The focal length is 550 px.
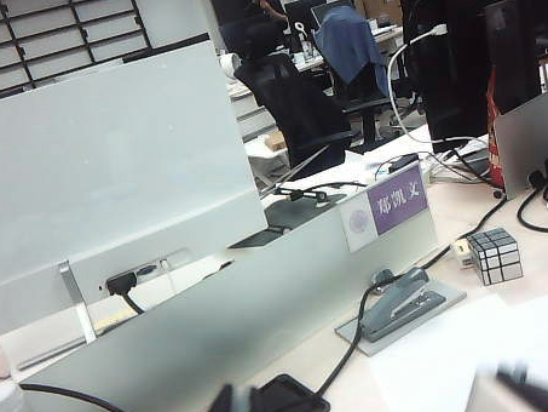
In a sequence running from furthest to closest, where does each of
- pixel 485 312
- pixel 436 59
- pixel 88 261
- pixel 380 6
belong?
pixel 380 6 → pixel 436 59 → pixel 88 261 → pixel 485 312

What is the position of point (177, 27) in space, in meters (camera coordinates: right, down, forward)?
(-1.271, -2.346, 7.152)

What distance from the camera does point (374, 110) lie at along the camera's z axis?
3.345 m

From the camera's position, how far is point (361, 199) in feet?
2.783

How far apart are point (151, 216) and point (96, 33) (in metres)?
6.945

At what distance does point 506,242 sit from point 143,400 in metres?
0.546

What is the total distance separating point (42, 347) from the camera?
945 millimetres

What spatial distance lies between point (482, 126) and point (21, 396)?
104.8 cm

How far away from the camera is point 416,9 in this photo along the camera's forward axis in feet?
3.736

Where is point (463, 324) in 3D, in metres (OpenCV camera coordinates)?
(0.258, 0.160, 0.749)

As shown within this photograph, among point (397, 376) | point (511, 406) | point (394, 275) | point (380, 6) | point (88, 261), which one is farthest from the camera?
point (380, 6)

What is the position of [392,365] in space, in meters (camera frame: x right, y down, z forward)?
(0.153, 0.205, 0.719)

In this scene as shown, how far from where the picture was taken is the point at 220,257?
109.9cm

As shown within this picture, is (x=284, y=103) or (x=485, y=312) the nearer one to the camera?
(x=485, y=312)

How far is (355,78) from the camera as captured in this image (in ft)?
12.088

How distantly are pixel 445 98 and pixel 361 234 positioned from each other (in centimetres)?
50.4

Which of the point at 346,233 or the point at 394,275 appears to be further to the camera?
the point at 394,275

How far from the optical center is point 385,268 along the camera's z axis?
0.905m

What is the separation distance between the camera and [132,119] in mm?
811

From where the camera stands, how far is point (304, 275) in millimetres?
823

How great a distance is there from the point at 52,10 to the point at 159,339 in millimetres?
7191

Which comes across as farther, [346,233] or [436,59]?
[436,59]

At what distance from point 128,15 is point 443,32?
673.0 cm
